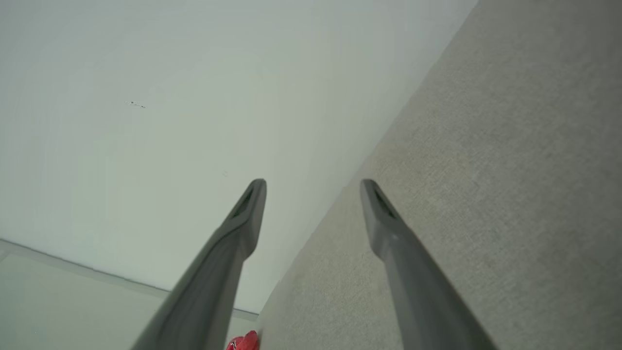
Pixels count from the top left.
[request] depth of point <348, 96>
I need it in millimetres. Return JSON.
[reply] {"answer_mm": 562}
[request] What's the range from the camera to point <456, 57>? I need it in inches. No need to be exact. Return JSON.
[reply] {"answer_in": 12}
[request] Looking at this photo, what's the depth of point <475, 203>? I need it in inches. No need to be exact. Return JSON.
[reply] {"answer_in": 7}
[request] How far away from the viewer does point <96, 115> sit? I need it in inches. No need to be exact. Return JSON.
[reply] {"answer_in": 24}
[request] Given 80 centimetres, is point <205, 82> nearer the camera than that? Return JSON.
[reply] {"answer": true}
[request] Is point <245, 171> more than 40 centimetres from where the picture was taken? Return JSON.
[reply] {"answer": true}
